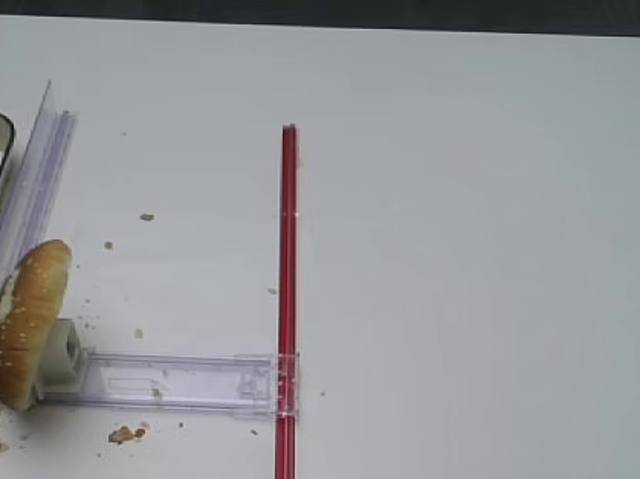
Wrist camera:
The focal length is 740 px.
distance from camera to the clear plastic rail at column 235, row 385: 41.1 centimeters
